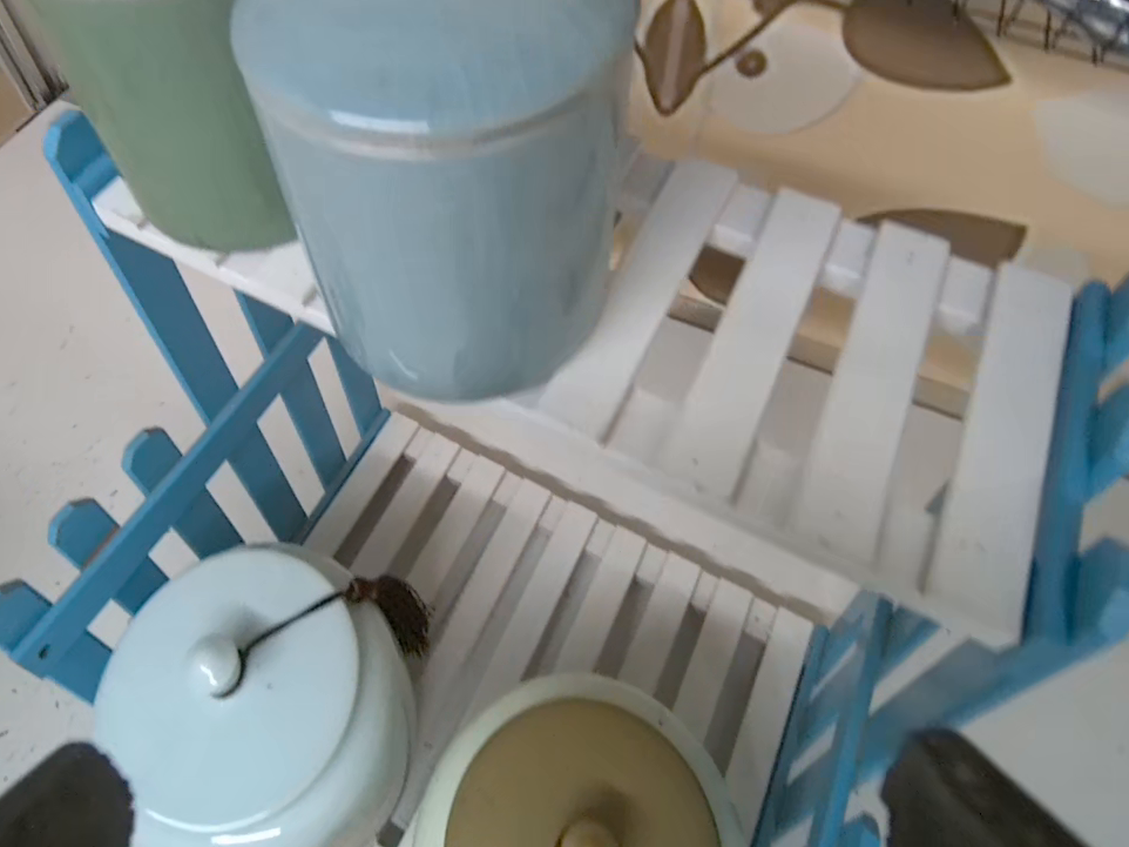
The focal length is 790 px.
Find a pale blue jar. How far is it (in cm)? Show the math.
Position in the image: (438, 19)
Endpoints: (257, 113), (617, 153)
Size in pixels = √((617 − 257)² + (153 − 113)²) = 362 px
True size ≈ 7.0 cm
Depth = focal length × true size ÷ size in pixels = 790 × 7.0 ÷ 362 = 15.3 cm
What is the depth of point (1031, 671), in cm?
17.5
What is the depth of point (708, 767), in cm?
29.7
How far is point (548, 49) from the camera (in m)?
0.141
